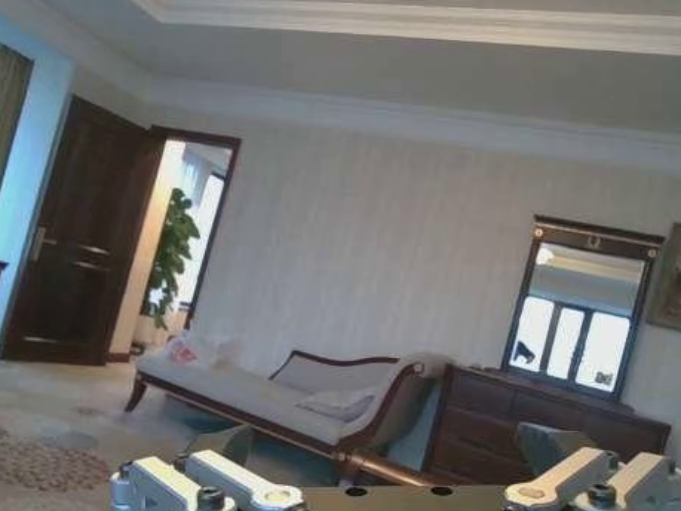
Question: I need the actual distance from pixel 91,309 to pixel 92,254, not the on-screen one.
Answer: ~1.5 ft

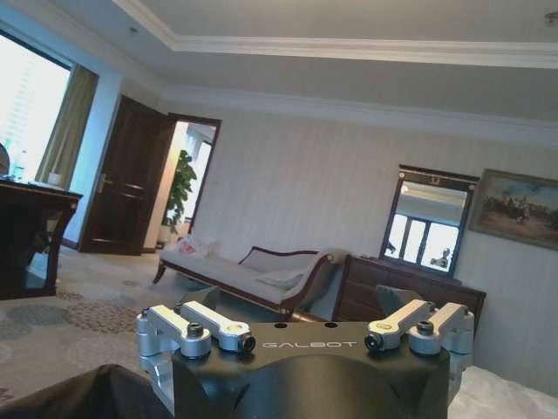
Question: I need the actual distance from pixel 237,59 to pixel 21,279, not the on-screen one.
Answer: ~9.1 ft

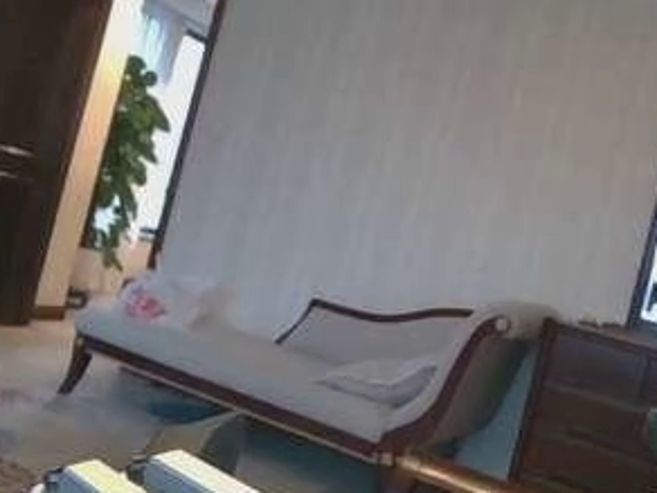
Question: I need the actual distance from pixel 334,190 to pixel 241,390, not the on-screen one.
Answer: ~3.7 ft

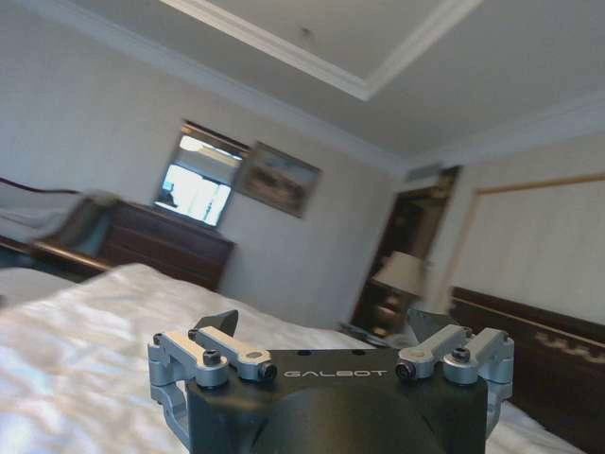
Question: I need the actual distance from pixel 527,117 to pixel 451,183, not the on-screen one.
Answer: ~2.8 ft

